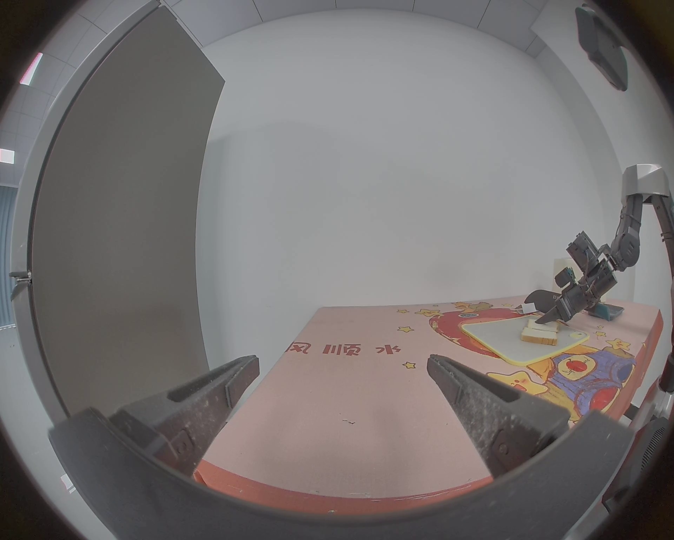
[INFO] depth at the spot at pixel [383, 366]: 255 mm
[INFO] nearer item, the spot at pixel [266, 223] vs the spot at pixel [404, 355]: the spot at pixel [404, 355]
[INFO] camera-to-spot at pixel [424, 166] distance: 622 mm
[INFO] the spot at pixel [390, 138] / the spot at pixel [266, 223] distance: 577 mm
